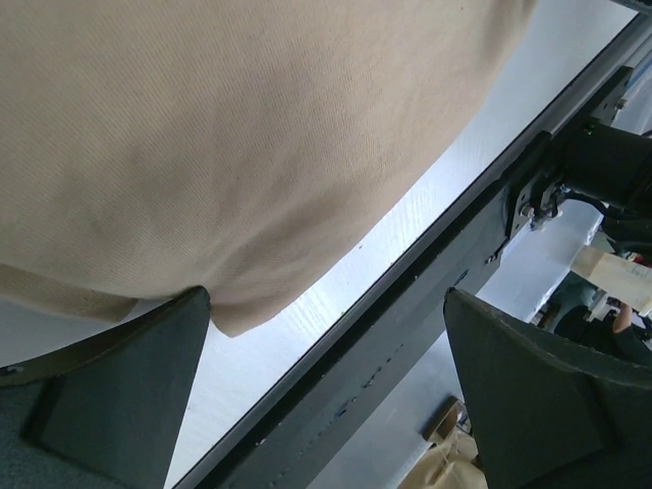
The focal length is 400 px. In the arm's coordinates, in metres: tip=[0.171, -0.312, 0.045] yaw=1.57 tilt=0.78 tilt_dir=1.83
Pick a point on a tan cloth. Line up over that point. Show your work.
Tan cloth: pixel (235, 133)
Where the gripper would land: (271, 262)
Offset right in the picture ≈ -0.006 m
Offset up in the picture ≈ 0.056 m
Picture right, in the arm's axes = (cos(yaw), sin(yaw)) = (cos(1.57), sin(1.57)) = (0.001, 1.000)
Picture up, in the arm's axes = (-sin(yaw), cos(yaw)) = (-1.000, 0.001)
Move = offset right · picture right + offset up · picture up = -0.006 · (0.001, 1.000) + 0.056 · (-1.000, 0.001) = (-0.056, -0.006) m
Goal = tip + move = (0.171, -0.312) + (-0.056, -0.006) = (0.115, -0.318) m
Length of the move = √((-0.056)² + (-0.006)²) = 0.056 m
Lined up before moving (within 0.02 m)? 0.056 ≥ 0.02, so no
